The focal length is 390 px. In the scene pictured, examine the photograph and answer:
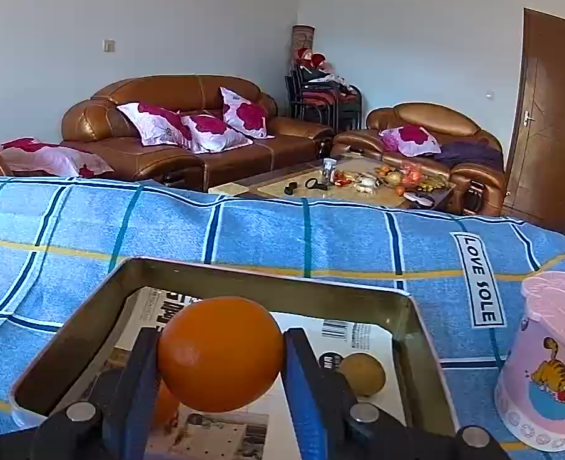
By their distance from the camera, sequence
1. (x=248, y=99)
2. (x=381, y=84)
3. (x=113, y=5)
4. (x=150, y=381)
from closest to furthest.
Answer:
(x=150, y=381), (x=113, y=5), (x=248, y=99), (x=381, y=84)

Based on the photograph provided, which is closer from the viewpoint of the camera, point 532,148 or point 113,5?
point 113,5

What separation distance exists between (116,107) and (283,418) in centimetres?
245.4

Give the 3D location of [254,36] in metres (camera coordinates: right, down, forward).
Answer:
(-0.228, -1.991, 3.616)

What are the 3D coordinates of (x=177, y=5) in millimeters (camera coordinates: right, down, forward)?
(-800, -1881, 2724)

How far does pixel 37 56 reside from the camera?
6.247ft

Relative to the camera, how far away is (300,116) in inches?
153.40

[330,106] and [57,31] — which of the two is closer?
[57,31]

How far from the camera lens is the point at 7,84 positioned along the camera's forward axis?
179.3 centimetres

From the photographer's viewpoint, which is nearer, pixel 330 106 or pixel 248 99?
pixel 248 99

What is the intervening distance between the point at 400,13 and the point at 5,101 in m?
3.839

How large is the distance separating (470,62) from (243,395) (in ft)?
14.061

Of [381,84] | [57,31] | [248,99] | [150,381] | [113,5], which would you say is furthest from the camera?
[381,84]

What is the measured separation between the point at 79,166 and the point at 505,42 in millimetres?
4033

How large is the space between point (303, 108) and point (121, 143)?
2.256m

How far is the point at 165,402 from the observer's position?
171 millimetres

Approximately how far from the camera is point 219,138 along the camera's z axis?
247.4 centimetres

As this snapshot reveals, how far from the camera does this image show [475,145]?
3104 mm

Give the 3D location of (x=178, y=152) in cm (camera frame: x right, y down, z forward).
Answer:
(-57.4, -43.5, 205.9)

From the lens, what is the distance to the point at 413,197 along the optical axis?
5.681ft

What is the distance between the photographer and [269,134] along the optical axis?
126.31 inches

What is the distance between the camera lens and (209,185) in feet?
7.186

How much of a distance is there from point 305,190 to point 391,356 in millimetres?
1433
